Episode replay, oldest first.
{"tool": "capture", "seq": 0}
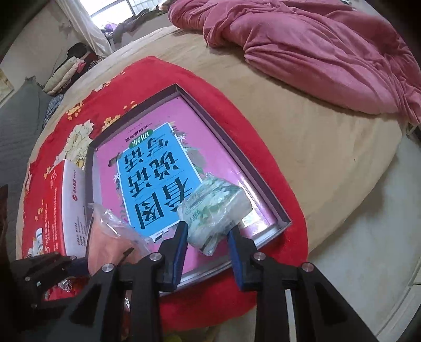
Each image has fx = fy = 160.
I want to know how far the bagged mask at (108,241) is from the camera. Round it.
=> 0.11 m.
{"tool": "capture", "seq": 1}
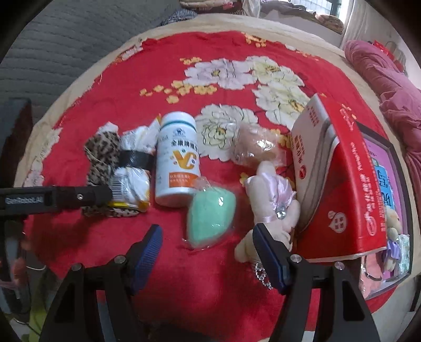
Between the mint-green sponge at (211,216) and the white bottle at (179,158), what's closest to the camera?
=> The mint-green sponge.
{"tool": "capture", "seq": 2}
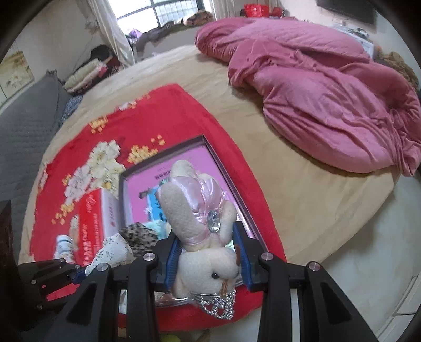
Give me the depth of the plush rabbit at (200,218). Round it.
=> 0.10 m.
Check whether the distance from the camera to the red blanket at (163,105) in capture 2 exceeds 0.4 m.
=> Yes.
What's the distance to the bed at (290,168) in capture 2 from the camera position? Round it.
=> 0.31 m.
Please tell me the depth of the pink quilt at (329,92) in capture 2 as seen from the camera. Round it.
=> 0.24 m.
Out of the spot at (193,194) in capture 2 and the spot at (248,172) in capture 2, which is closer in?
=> The spot at (193,194) in capture 2.
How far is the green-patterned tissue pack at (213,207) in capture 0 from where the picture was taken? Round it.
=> 0.11 m.
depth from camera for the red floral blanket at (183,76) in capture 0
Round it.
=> 0.32 m.
